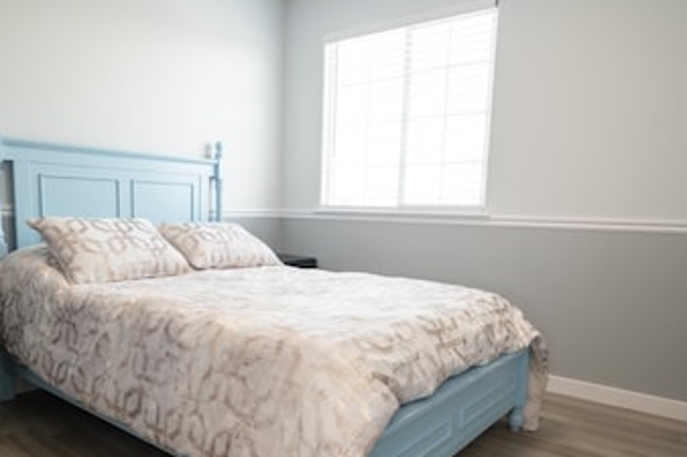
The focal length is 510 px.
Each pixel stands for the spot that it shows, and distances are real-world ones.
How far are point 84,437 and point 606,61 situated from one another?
3.20m

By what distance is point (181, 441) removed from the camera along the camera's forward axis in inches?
61.5

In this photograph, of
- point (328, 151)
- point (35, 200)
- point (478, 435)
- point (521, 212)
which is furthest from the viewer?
point (328, 151)

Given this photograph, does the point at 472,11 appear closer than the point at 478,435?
No

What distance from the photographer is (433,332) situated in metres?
1.77

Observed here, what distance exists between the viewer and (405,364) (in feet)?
5.03

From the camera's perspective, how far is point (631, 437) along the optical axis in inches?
94.3

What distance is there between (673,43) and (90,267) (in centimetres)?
302

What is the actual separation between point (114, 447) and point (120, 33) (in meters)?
2.40

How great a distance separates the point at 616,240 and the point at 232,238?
7.07 ft

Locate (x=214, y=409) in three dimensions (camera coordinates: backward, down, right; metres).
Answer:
(-1.49, 0.56, -0.40)

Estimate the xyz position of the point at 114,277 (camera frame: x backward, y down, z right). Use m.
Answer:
(-2.33, 0.24, -1.09)

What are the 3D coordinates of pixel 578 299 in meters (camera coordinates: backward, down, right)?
(-2.97, 0.42, 1.30)

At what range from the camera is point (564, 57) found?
308 cm

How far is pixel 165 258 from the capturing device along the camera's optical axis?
2629 mm

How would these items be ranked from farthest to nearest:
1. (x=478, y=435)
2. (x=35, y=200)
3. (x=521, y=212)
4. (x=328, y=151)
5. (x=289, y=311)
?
(x=328, y=151) > (x=521, y=212) > (x=35, y=200) > (x=478, y=435) > (x=289, y=311)

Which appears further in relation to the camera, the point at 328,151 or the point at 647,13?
the point at 328,151

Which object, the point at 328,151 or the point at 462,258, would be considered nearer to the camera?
the point at 462,258

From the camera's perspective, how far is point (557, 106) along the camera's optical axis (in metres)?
3.09

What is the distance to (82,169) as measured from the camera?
2.89 m

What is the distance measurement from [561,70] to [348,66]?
4.97 feet

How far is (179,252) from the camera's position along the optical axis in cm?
281

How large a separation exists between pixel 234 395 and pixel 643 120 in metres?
2.53
